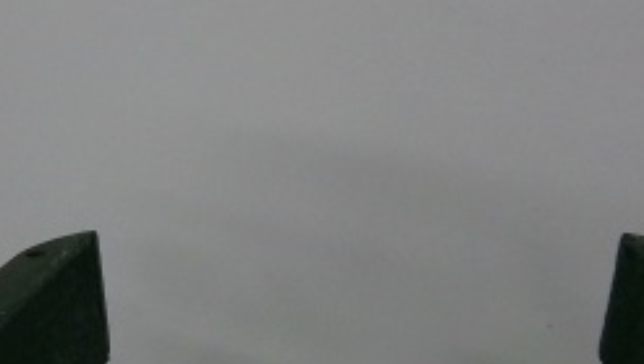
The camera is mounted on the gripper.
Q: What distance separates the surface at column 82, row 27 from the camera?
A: Depth: 18.7 cm.
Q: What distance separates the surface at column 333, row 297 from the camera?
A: Depth: 12.3 cm.
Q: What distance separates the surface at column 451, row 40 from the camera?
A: Depth: 18.6 cm.
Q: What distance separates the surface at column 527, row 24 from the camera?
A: Depth: 19.4 cm.
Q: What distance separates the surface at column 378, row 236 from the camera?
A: Depth: 13.4 cm.
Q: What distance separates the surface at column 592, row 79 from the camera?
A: Depth: 17.5 cm.
